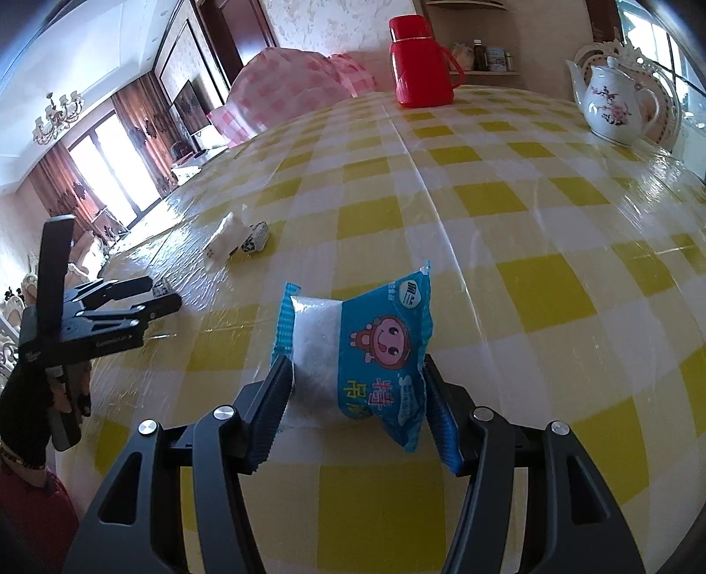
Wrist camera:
Say whether point (245, 97) is located less than 200 cm from the camera that shot this. (Y/N) Y
please estimate depth for point (188, 305)
(Unit: cm) Just the number. 22.0
Would you say point (200, 194) or point (486, 349) is farther from the camera? point (200, 194)
Depth to point (240, 283), please. (Unit: cm) Just the number. 21.8
Not the pixel distance, the real one: how far is point (240, 283) from point (200, 194) in cm? Just the number. 37.4
Guess how far point (383, 132) is from the lens. (Unit: cm) Just the number. 39.9
Report the point-to-point distance between point (188, 305) and point (486, 349). (Unit: cm) Just the number. 24.3
